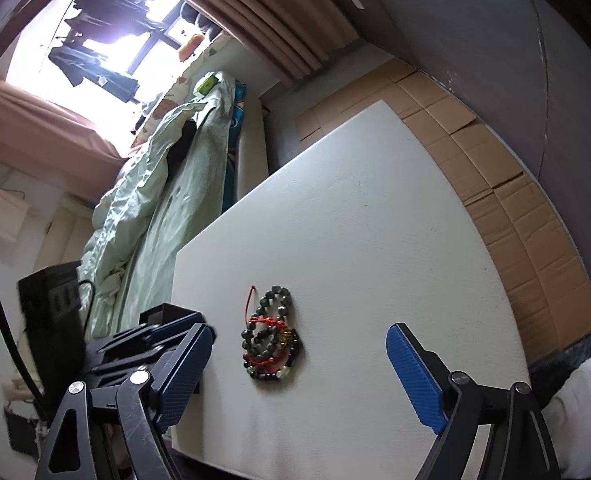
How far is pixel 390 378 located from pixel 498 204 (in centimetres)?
59.1

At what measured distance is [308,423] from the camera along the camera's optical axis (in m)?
0.159

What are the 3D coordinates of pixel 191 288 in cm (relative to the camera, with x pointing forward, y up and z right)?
(35.8, -7.4, -16.0)

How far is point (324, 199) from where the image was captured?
0.812ft

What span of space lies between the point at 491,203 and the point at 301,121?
101.9cm

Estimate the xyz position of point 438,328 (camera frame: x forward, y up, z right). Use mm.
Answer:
(132, -54, 91)

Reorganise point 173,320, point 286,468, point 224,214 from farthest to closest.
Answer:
1. point 224,214
2. point 173,320
3. point 286,468

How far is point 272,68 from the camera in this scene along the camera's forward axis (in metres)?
1.281

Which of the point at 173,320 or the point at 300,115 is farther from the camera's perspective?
the point at 300,115

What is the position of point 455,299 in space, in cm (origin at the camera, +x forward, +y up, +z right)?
(13.2, -3.6, 10.2)

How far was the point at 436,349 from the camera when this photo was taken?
12.7cm

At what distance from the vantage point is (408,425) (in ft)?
0.375

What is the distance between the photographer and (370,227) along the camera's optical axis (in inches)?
7.81

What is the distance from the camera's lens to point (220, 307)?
0.293 meters

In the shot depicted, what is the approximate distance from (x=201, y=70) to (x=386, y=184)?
1.697 metres

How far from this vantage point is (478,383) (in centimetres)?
9.9

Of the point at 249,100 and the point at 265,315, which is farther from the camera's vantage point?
the point at 249,100

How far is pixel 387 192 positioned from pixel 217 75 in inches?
55.76

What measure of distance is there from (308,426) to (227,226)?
283 mm

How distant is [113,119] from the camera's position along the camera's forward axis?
176.6 cm

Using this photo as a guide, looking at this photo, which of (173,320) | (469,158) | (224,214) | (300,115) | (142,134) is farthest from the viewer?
(142,134)

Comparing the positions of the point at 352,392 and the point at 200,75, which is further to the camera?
the point at 200,75

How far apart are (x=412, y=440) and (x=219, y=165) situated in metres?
0.788
